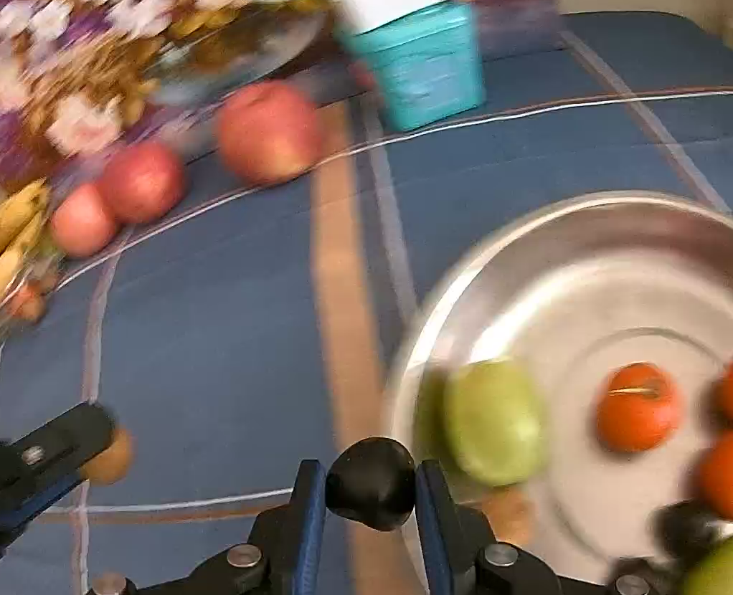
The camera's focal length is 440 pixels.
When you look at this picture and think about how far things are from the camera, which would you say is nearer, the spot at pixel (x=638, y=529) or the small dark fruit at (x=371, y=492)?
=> the small dark fruit at (x=371, y=492)
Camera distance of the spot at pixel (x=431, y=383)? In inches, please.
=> 7.0 in
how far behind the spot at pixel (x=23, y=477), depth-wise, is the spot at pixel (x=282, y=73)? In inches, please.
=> 9.8 in
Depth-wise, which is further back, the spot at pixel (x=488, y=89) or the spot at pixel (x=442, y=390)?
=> the spot at pixel (x=488, y=89)
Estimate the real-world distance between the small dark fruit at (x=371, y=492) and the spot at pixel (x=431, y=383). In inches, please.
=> 2.9 in
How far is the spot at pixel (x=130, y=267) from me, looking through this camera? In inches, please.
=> 12.9 in
